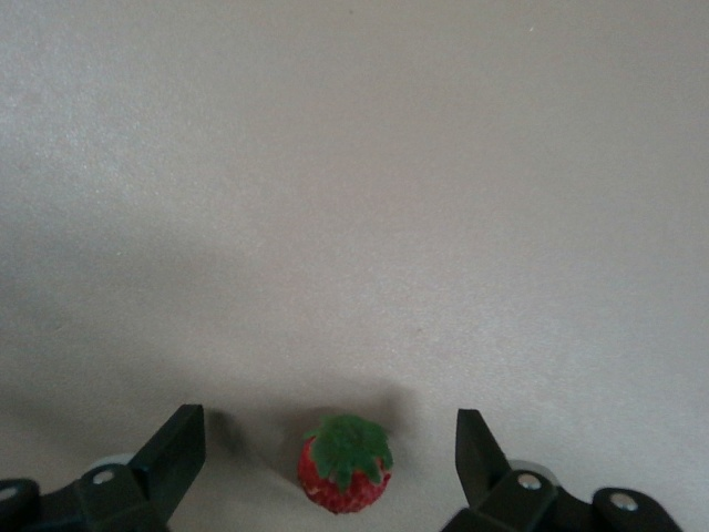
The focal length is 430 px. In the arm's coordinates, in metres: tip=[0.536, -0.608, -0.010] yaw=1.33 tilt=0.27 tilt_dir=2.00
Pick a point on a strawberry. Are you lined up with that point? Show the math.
Strawberry: at (346, 462)
Going straight down, the gripper lands at: (331, 433)
Gap right in the picture: about 0.000 m
Gap up in the picture: about -0.001 m
Picture right, in the arm's axes = (cos(yaw), sin(yaw)) = (cos(1.33), sin(1.33)) = (0.238, 0.971)
Picture up, in the arm's axes = (-sin(yaw), cos(yaw)) = (-0.971, 0.238)
Move = gap right * picture right + gap up * picture up = 0.000 * (0.238, 0.971) + (-0.001) * (-0.971, 0.238) = (0.001, 0.000) m
Target = tip + move = (0.536, -0.608) + (0.001, 0.000) = (0.537, -0.608) m
Length of the move = sqrt(0.001^2 + 0.000^2) = 0.001 m
Lined up (within 0.02 m)? 0.001 < 0.02, so yes
